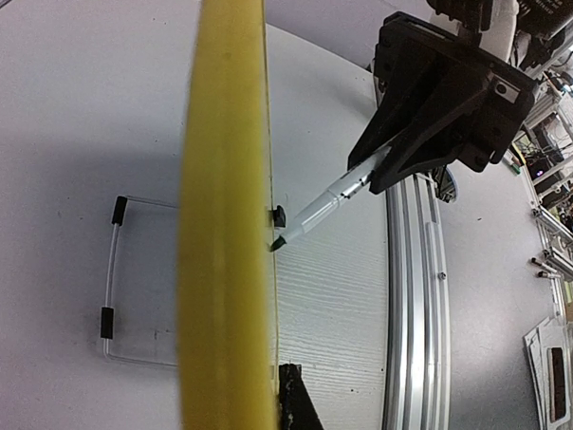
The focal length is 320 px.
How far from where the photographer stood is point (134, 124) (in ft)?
1.092

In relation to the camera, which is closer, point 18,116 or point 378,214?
point 18,116

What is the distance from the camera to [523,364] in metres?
0.419

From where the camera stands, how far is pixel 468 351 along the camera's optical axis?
0.378 m

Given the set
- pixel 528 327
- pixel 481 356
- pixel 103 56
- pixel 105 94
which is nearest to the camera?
pixel 105 94

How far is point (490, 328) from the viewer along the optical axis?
0.418 metres

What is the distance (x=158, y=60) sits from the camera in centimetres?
39.4

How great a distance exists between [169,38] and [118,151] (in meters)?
0.231

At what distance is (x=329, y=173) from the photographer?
423 millimetres

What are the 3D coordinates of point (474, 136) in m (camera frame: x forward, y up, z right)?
(0.170, 0.047, 0.115)

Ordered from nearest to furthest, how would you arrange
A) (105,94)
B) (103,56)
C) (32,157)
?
(32,157), (105,94), (103,56)

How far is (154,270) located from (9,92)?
0.992 feet

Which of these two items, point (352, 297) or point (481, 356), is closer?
point (352, 297)

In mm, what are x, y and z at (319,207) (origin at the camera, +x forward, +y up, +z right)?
(133, 3, 14)

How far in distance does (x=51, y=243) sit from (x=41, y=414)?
155 mm

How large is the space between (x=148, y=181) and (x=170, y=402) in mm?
215

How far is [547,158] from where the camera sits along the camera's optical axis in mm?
2271

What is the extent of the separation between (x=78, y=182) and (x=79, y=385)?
19.4cm

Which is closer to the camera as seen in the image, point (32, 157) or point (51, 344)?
point (51, 344)

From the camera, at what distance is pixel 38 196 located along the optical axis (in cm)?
25.2

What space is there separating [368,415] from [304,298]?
5.87 inches

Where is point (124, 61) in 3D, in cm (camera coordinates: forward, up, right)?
(36.9, 21.1, -22.0)

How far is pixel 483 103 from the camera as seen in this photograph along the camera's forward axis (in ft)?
0.508
